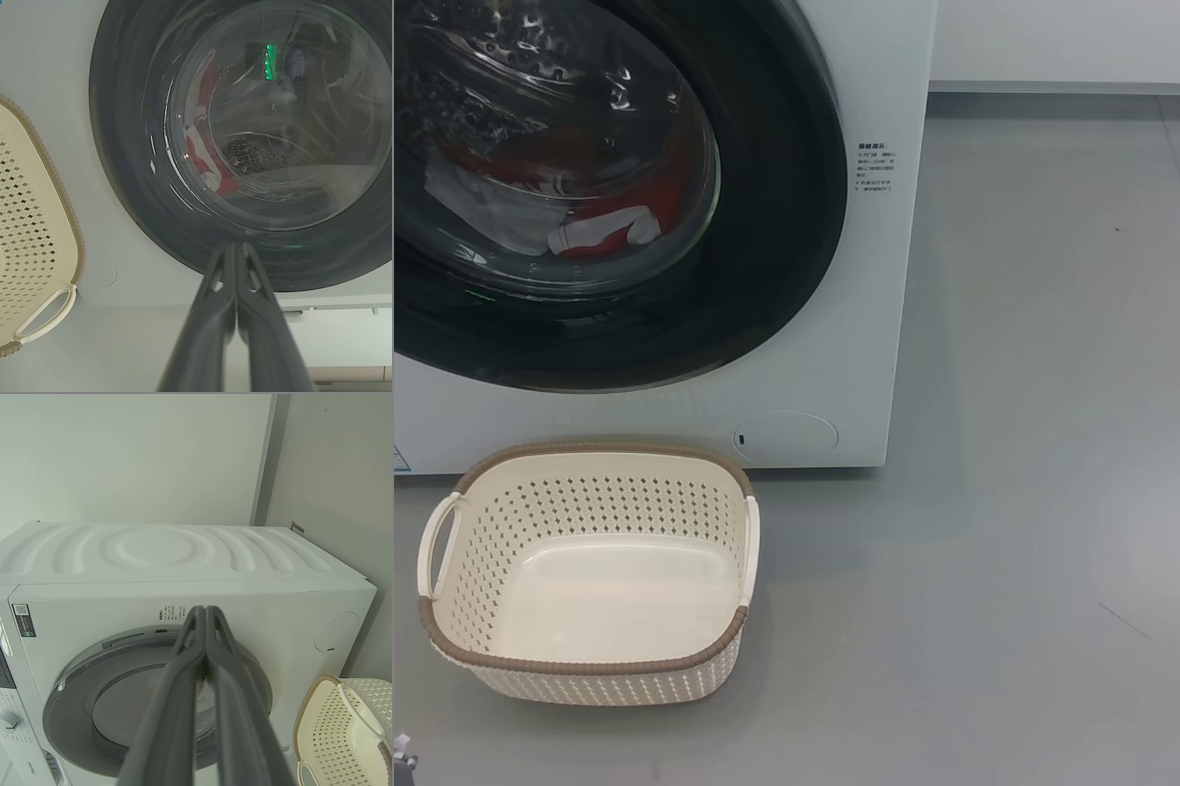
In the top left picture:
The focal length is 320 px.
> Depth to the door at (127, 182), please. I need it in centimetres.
Roughly 43.7 centimetres
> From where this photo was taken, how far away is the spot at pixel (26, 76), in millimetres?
Roughly 447 millimetres
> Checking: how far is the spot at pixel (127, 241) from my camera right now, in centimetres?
Roughly 52.6 centimetres
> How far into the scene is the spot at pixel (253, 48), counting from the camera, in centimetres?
Roughly 40.0 centimetres
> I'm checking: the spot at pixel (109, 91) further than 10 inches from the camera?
Yes
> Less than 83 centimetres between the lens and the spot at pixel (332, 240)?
Yes
